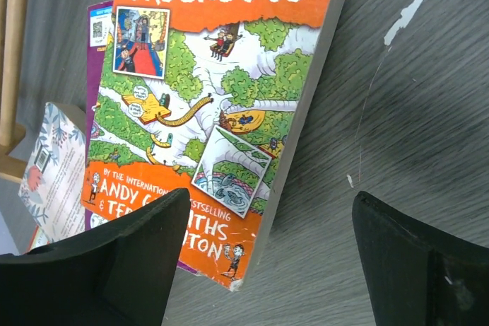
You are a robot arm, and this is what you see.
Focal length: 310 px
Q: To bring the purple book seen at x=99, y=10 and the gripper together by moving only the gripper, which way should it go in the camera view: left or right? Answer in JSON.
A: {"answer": "left"}
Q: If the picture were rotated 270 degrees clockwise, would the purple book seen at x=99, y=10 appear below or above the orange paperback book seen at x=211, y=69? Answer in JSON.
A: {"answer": "below"}
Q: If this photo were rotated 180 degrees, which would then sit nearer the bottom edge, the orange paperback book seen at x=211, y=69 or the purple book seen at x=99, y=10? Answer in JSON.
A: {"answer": "the purple book"}
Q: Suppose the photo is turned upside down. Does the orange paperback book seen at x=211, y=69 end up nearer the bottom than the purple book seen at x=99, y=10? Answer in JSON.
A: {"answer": "no"}
